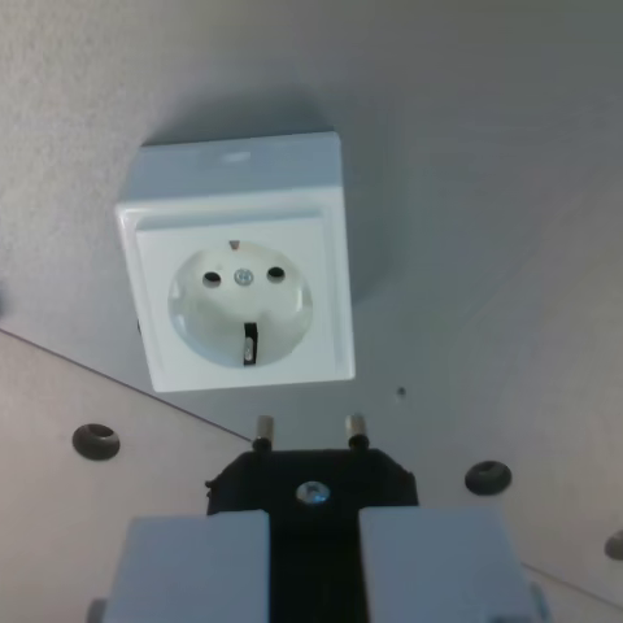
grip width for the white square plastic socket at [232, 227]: 6 centimetres
